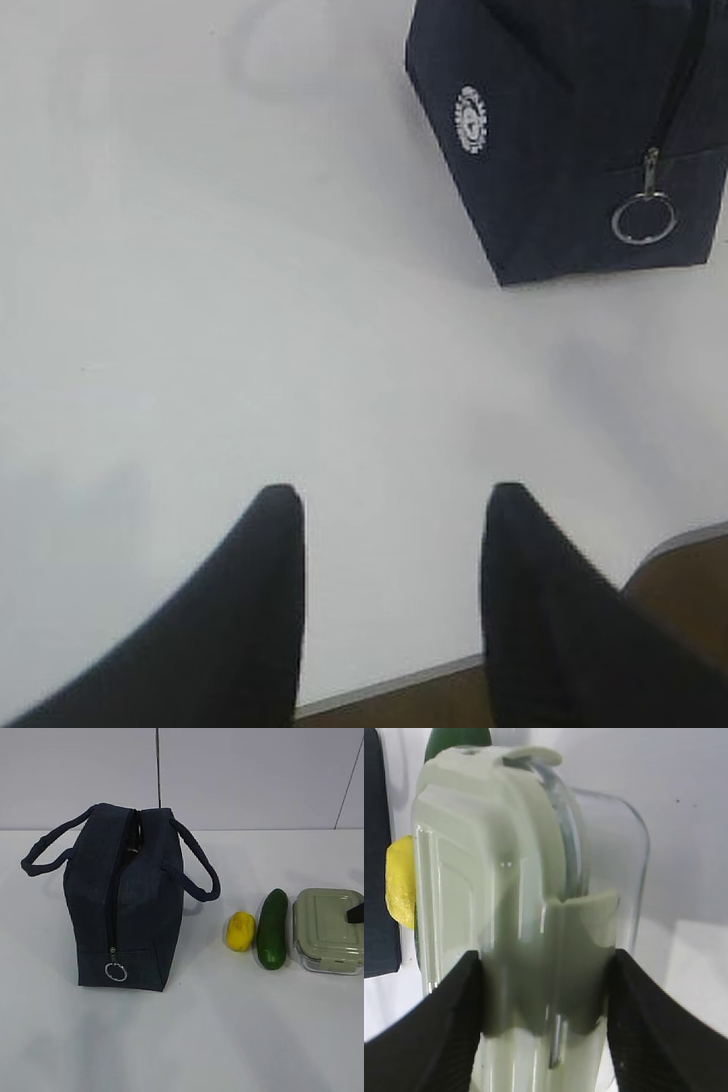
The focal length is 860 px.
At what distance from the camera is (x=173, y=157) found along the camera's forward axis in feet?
1.51

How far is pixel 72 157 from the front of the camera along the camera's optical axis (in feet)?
1.50

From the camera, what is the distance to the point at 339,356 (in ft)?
1.29

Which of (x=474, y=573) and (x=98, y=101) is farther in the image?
(x=98, y=101)

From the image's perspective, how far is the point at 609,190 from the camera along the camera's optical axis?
0.37 m

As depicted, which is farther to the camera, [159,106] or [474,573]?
[159,106]

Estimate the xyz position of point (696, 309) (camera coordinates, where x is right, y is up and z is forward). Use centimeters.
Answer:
(16.1, 2.7, 41.8)

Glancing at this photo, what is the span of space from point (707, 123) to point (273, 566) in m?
0.33

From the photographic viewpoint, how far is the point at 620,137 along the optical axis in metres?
0.35

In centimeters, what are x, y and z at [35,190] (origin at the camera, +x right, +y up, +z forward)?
(-16.7, 8.8, 44.4)

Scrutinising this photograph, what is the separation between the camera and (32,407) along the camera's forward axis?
0.38 metres

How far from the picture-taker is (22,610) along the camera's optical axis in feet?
1.08

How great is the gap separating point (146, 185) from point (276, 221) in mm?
71

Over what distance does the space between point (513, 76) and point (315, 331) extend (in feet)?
0.47

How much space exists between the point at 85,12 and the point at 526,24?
30.7cm

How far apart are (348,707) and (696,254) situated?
0.862ft

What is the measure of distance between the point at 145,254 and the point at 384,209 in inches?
4.84

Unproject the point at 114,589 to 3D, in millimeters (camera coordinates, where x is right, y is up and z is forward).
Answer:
(-94, -84, 334)

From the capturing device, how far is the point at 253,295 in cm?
41.2

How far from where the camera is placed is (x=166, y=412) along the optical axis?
1.232 ft

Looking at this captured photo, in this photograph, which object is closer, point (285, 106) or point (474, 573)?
point (474, 573)
